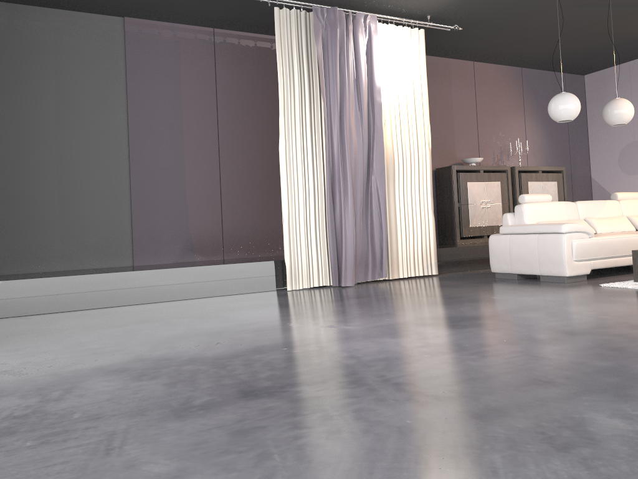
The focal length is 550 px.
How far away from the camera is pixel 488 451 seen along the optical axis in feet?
4.54

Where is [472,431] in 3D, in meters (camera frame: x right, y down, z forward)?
(0.42, 0.60, 1.52)

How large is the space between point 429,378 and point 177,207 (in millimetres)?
4583

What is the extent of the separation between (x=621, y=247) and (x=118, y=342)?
4.54 metres

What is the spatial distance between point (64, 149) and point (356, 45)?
3.21 m

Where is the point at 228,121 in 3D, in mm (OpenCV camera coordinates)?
(-1056, -1065, 6473)

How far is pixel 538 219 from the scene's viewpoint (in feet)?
18.6

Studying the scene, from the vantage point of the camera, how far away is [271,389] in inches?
79.8

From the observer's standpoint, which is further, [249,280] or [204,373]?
[249,280]

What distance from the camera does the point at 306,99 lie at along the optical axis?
5659mm

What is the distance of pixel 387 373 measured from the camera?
2.17 m

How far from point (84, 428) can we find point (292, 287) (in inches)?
150

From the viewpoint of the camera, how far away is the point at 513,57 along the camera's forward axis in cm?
816

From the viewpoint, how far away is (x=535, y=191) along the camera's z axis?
26.7ft

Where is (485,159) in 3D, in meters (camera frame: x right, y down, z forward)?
(2.49, -0.78, 8.28)

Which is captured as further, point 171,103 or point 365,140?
point 171,103

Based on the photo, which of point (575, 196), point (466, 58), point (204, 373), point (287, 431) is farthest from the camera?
point (575, 196)

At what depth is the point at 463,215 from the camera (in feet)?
24.6

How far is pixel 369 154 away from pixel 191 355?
3.67 metres

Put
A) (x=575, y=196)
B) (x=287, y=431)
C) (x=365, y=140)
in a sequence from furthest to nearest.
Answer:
1. (x=575, y=196)
2. (x=365, y=140)
3. (x=287, y=431)

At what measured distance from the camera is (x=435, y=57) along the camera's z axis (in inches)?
313

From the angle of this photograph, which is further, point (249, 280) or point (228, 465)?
point (249, 280)

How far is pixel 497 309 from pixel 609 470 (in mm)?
2467
